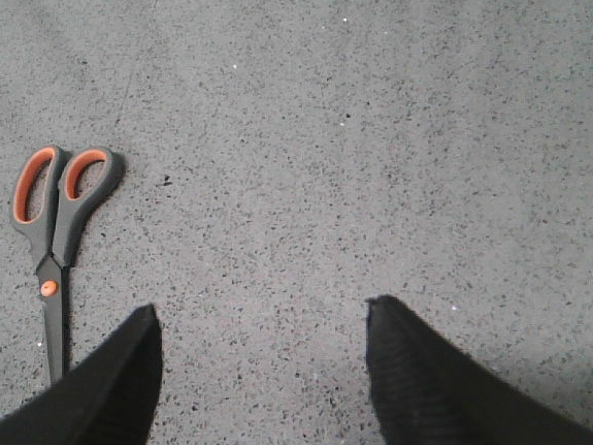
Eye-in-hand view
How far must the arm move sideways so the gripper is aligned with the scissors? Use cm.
left 14.0
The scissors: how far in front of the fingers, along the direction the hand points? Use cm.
21.3
